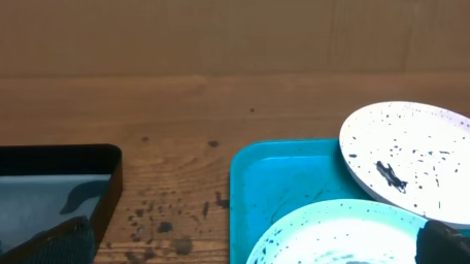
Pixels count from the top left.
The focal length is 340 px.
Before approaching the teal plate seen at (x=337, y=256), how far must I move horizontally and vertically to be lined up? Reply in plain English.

Translate 2.7 inches right and 5.9 inches down.

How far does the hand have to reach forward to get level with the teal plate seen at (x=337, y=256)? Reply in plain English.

Roughly 4.9 inches.

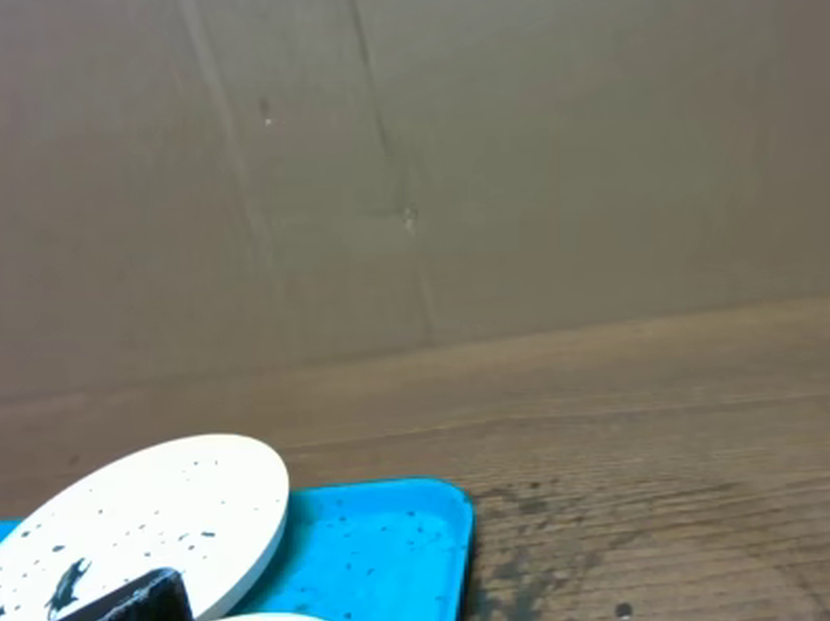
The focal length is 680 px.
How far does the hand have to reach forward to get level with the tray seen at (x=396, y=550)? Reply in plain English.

Roughly 9.2 inches.

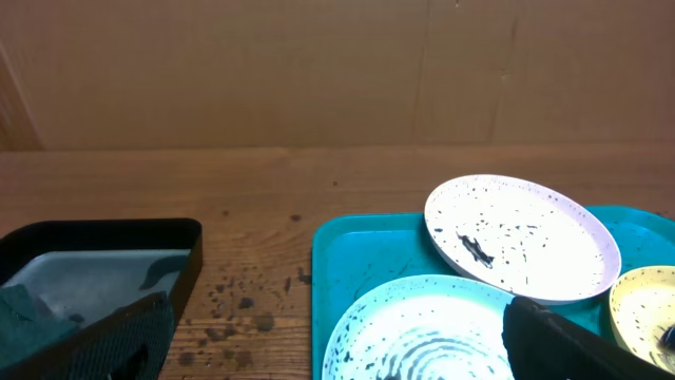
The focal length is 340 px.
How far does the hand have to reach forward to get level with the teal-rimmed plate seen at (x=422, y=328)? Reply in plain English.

Roughly 5.0 inches.

